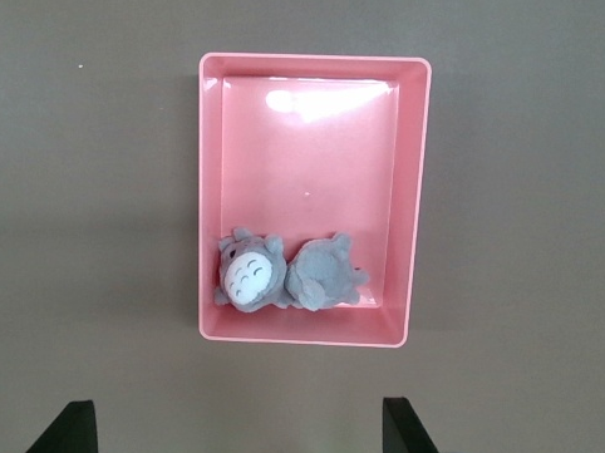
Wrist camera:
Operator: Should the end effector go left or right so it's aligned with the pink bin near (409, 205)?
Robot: For the pink bin near (409, 205), it's right.
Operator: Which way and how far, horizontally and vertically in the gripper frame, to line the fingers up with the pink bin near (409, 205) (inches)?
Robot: It's 6.7 inches right and 1.7 inches up in the gripper's frame.
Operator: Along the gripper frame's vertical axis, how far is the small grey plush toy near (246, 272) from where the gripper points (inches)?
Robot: It's 1.5 inches down in the gripper's frame.
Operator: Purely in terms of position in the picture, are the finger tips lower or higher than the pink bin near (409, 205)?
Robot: In the picture, the finger tips appear lower than the pink bin near (409, 205).
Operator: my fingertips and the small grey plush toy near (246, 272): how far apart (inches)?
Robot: About 16.3 inches straight-line.
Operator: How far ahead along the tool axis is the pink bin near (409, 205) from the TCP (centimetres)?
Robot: It's 38.8 centimetres.
